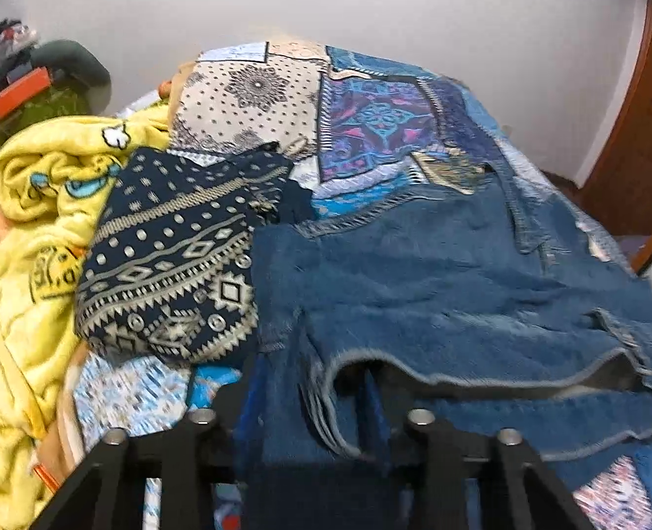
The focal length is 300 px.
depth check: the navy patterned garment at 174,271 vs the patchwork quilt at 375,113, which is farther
the patchwork quilt
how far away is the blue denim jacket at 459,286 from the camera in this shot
206 mm
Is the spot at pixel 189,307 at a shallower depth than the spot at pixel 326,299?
no
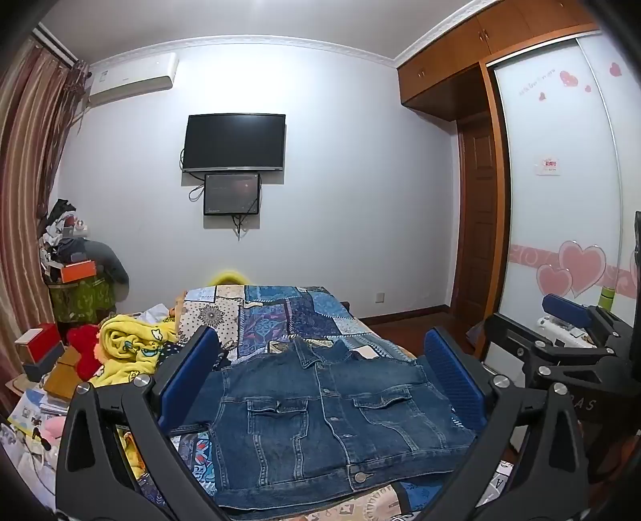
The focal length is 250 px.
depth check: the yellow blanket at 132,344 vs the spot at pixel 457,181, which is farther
the spot at pixel 457,181
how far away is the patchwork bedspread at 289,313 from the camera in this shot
918 mm
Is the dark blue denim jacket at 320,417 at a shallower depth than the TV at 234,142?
yes
